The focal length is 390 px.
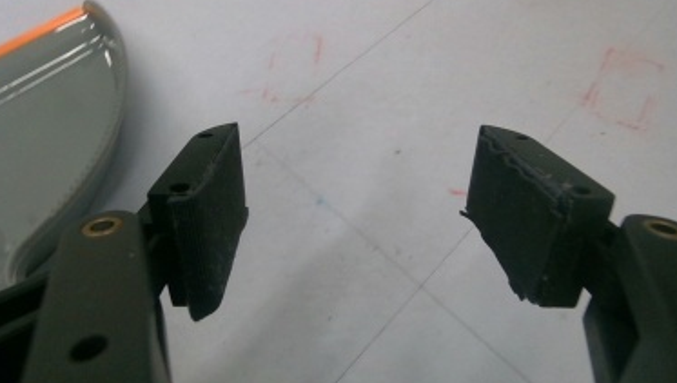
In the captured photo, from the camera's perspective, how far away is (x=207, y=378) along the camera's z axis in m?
0.125

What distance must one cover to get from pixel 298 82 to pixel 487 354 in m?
0.137

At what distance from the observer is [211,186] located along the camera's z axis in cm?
8.6

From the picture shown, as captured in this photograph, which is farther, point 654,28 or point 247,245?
point 654,28

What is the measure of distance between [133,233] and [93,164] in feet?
0.227

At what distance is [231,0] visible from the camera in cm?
21.5

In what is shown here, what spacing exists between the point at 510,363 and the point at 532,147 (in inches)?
2.89

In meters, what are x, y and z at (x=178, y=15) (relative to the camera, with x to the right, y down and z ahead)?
(-0.087, -0.096, 0.211)

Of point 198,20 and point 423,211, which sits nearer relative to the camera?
point 423,211

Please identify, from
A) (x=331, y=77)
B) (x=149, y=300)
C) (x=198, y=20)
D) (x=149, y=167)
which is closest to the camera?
(x=149, y=300)

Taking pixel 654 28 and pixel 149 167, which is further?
pixel 654 28

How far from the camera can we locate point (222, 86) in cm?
18.6

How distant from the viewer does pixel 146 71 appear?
0.629 ft

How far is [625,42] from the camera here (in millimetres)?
189

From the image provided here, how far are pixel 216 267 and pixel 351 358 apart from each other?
0.063 meters

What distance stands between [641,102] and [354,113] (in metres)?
0.125

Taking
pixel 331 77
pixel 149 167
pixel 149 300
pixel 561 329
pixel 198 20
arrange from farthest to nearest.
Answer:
pixel 198 20
pixel 331 77
pixel 149 167
pixel 561 329
pixel 149 300

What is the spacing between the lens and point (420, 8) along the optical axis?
0.207 metres

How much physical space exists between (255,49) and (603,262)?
0.175 meters

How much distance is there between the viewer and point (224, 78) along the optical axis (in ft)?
0.617

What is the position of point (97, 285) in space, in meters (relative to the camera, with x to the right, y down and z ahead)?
(-0.039, 0.015, 0.062)

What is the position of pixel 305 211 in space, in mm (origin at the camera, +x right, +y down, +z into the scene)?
(-13, 8, 153)

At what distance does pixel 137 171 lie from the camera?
0.164 m
